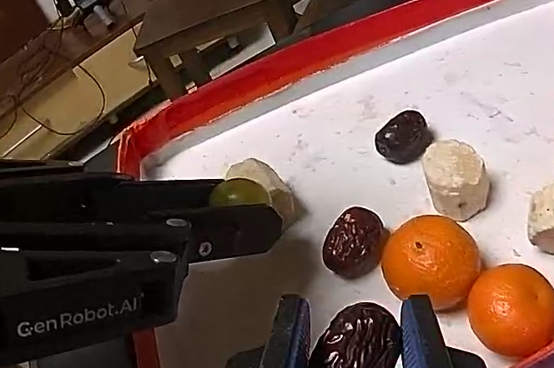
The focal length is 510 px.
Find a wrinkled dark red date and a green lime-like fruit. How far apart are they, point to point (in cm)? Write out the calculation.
Wrinkled dark red date: pixel (353, 246), depth ≈ 20.5 cm
Green lime-like fruit: pixel (233, 186), depth ≈ 19.9 cm
Gap in the image plane ≈ 5.3 cm
Depth gap = 20.5 − 19.9 = 0.6 cm
Distance = √(gap in the image plane² + depth gap²) = √(5.3² + 0.6²) = 5.3 cm
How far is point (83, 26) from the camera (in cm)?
159.2
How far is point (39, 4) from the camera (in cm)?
164.2
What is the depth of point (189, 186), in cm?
19.8
